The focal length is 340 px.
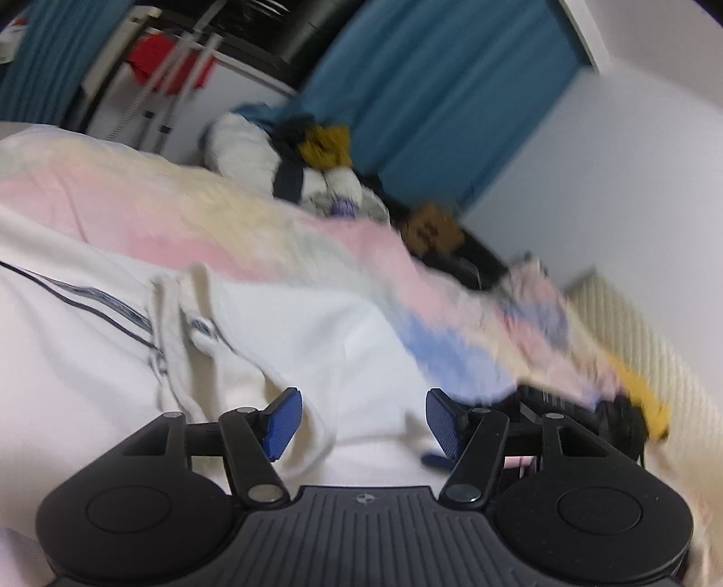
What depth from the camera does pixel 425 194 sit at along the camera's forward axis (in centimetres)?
206.2

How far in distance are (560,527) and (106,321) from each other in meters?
0.33

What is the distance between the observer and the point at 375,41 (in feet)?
4.12

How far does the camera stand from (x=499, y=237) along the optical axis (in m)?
2.06

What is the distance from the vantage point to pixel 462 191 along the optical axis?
214.4cm

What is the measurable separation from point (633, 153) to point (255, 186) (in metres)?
2.16

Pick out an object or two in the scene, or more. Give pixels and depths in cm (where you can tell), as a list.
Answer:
- drawstring [199, 325]
- bed [149, 217]: 38.1 cm

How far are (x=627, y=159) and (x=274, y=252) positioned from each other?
2176 mm

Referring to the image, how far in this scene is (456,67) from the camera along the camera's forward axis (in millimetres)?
1499

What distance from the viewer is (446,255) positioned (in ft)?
4.80

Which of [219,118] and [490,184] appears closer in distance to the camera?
[219,118]

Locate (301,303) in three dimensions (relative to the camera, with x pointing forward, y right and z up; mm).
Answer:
(408, -79, 14)

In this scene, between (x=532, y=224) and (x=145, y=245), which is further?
(x=532, y=224)

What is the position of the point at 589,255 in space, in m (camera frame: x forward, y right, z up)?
(1.609, 1.277, 0.341)

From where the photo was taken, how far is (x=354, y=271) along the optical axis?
0.66m

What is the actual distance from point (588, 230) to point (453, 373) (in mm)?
1648

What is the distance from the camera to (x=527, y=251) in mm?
1909

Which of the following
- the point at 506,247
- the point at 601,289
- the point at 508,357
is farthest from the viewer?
the point at 506,247
